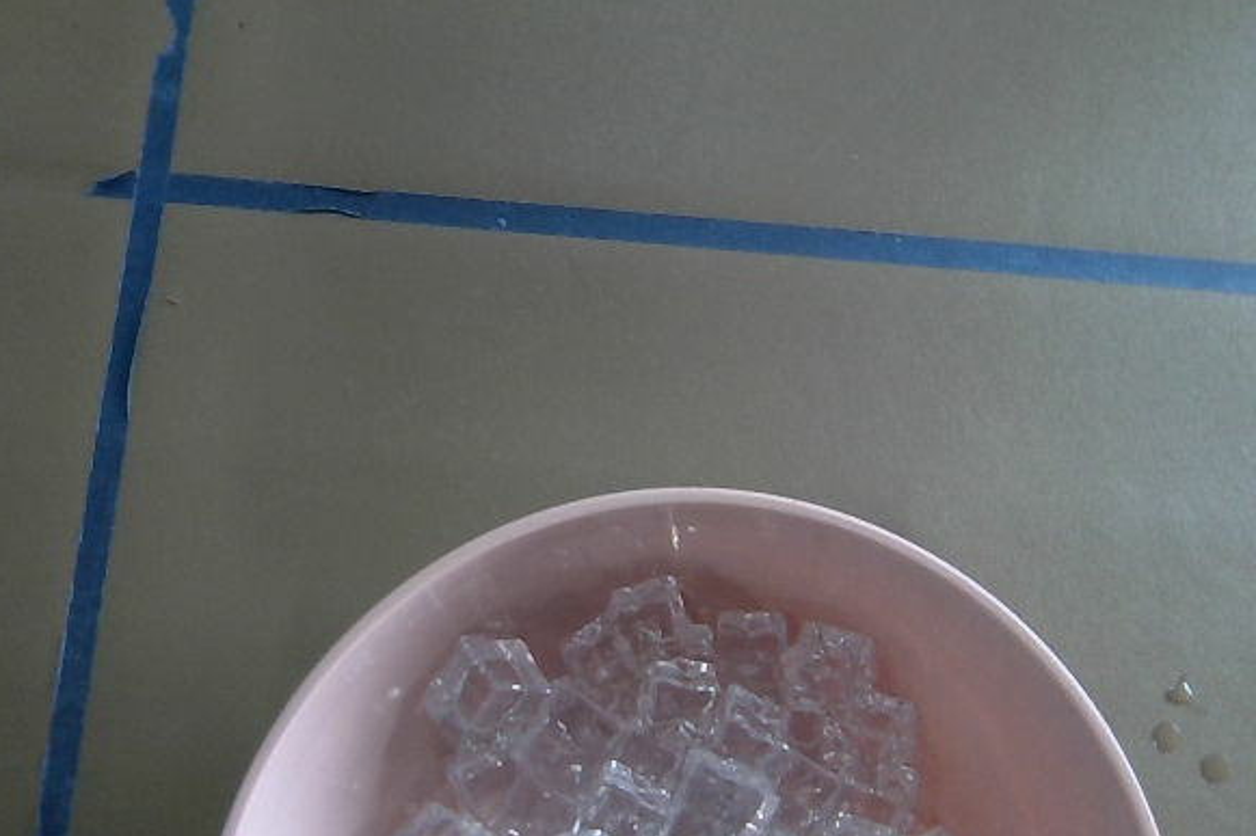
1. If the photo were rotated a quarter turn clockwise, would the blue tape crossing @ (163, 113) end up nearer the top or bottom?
top
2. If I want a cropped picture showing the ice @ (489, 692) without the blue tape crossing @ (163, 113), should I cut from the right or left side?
left
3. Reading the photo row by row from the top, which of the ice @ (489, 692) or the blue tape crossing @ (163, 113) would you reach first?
the blue tape crossing
